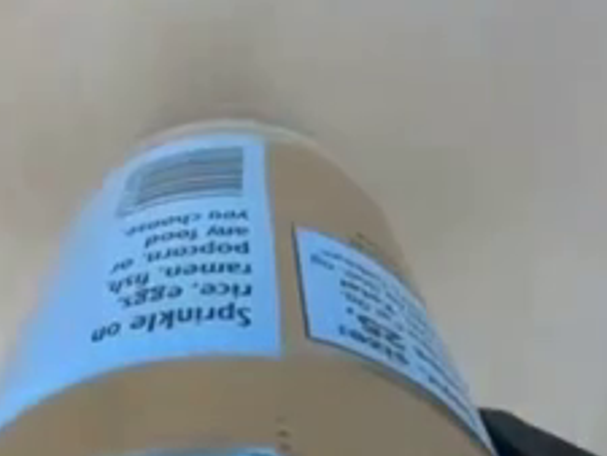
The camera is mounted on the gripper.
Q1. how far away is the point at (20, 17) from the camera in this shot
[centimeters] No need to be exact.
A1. 17 cm

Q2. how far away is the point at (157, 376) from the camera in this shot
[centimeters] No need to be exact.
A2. 7 cm

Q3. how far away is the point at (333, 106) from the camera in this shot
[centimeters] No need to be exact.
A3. 17 cm

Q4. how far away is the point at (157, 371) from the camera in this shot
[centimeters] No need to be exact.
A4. 7 cm

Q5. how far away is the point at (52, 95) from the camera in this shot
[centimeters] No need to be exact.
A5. 17 cm

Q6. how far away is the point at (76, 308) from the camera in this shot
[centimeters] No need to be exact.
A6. 9 cm

